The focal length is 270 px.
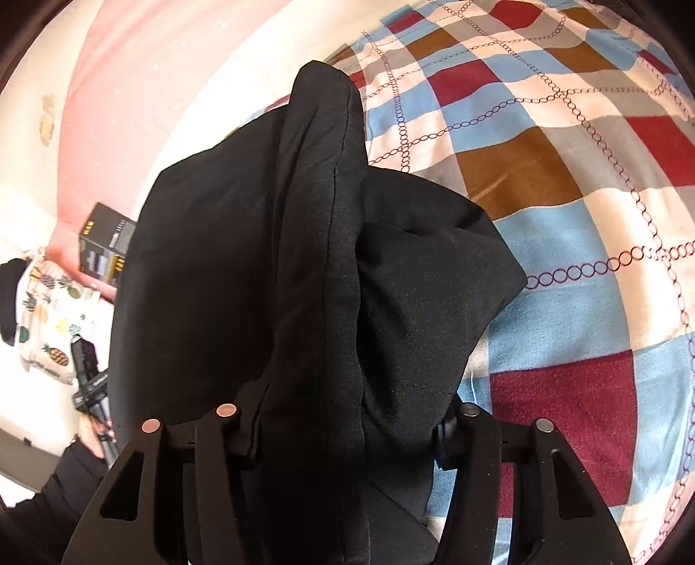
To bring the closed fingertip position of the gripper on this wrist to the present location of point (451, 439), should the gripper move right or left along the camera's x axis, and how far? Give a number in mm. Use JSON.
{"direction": "right", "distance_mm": 32}

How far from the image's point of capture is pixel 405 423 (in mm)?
75

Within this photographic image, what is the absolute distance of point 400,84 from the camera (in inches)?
9.27

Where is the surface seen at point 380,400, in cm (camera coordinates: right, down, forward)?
(1.1, 3.4, 7.9)

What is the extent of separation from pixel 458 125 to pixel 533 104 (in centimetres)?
6.7

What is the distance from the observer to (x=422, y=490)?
72 millimetres

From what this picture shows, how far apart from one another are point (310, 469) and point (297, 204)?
0.092 m

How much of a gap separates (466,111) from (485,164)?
0.237 feet

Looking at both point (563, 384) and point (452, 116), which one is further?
point (452, 116)

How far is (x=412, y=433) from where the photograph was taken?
2.93 inches

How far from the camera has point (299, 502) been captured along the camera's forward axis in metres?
0.062

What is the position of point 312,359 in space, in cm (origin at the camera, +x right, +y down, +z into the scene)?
(-0.9, 2.0, 7.7)

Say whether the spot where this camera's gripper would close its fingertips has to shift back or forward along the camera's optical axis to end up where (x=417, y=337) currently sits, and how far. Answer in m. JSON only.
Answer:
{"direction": "back", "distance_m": 0.047}

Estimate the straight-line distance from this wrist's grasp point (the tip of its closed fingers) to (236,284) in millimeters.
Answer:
73

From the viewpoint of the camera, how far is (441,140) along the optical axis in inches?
6.69

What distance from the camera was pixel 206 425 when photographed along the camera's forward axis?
0.065m

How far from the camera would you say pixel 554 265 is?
92 millimetres

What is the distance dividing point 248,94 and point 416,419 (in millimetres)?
649

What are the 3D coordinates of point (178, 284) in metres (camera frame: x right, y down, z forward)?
(-0.108, -0.005, 0.151)

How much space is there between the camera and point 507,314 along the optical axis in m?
0.099

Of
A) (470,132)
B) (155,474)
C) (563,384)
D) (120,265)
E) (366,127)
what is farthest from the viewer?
(120,265)

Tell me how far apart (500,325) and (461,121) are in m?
0.164

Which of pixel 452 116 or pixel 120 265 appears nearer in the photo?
pixel 452 116

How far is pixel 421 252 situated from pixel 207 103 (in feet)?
2.156

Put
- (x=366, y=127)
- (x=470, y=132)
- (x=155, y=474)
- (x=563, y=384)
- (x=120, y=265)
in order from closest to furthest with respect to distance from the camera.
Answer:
(x=155, y=474)
(x=563, y=384)
(x=470, y=132)
(x=366, y=127)
(x=120, y=265)

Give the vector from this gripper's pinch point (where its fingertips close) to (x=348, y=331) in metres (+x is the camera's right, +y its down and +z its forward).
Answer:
(0.000, -0.025, -0.049)

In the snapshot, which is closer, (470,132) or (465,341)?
(465,341)
